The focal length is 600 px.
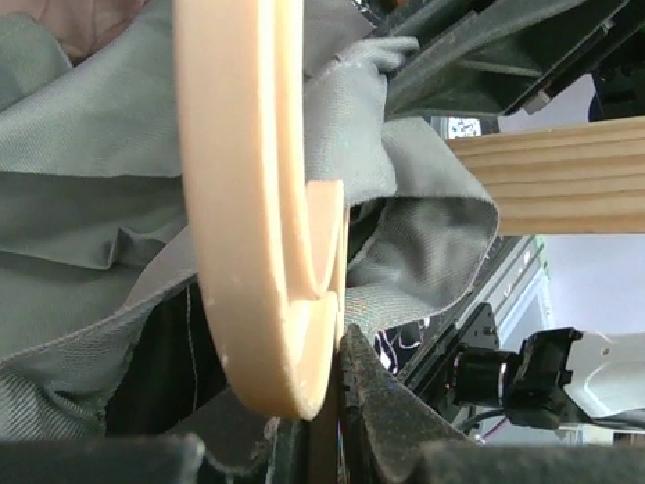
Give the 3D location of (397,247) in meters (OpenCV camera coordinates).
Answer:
(0.025, 0.002, 0.202)

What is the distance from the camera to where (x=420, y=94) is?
194 millimetres

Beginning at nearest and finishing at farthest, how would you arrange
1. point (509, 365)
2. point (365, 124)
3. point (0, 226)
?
point (365, 124)
point (0, 226)
point (509, 365)

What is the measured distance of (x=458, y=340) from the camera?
2.174 ft

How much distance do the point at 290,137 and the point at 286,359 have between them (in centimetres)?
2.5

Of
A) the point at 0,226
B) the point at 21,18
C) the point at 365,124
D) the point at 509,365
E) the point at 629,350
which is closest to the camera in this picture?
the point at 365,124

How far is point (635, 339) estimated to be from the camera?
51.4 centimetres

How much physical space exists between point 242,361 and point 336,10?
167 millimetres

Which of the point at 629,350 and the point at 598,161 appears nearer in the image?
the point at 598,161

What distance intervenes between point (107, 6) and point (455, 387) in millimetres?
508

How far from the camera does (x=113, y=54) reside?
241 mm

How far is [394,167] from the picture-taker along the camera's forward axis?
174 mm

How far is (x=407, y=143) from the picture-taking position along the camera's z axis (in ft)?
0.575

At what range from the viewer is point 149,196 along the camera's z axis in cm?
30.8

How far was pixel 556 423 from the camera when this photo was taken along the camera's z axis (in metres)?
0.558

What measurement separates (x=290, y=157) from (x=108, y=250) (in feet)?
0.881

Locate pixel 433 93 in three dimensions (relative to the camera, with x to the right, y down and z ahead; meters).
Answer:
(0.037, -0.049, 0.200)

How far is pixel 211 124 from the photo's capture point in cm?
5.5

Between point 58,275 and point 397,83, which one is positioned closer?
point 397,83

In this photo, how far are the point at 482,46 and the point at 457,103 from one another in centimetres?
3.2

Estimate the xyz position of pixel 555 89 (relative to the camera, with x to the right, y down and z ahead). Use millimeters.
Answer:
(90, -59, 230)

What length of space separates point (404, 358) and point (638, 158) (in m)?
0.379

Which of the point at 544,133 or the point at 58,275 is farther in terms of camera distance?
the point at 58,275
